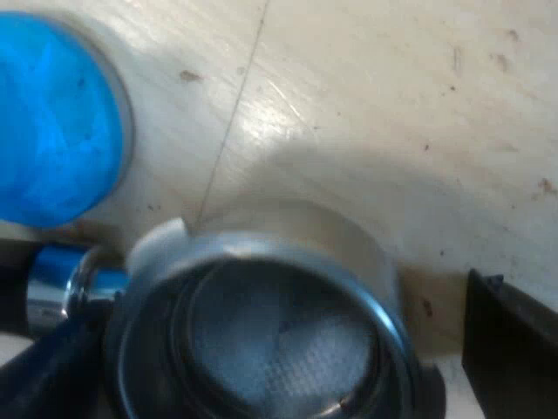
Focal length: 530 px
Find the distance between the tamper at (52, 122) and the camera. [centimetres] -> 11.2
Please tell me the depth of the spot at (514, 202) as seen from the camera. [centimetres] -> 11.2
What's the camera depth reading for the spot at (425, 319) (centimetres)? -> 12.5
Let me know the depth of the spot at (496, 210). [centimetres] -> 11.3
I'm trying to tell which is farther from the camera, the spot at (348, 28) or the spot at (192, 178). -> spot at (192, 178)
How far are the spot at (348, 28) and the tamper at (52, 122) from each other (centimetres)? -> 6.4
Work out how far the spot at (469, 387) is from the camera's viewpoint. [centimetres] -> 12.8
